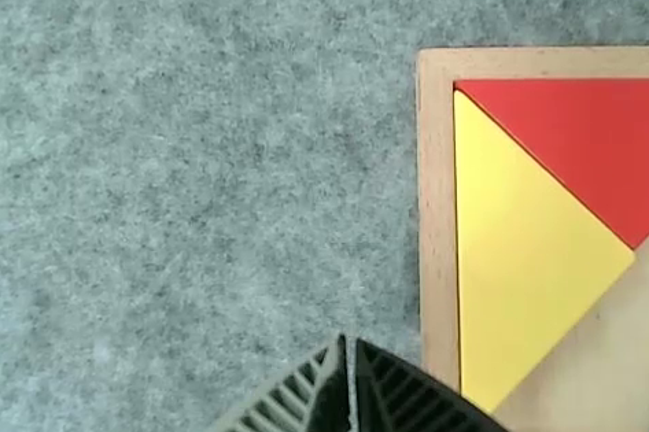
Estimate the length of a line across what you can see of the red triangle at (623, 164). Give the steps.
Physical span: about 4.5 cm
Edge pixels: (623, 80), (623, 240)
Apparent span = 240 - 80 = 160 px
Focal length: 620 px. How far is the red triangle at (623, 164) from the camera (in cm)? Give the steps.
Distance from the camera = focal length * physical span / apparent span = 620 * 4.5 / 160 = 17.4 cm
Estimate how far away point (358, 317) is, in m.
0.177
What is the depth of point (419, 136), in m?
0.173
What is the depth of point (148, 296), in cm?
17.7
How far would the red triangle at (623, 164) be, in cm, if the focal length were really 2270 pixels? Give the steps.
Distance from the camera = focal length * physical span / apparent span = 2270 * 4.5 / 160 = 63.8 cm
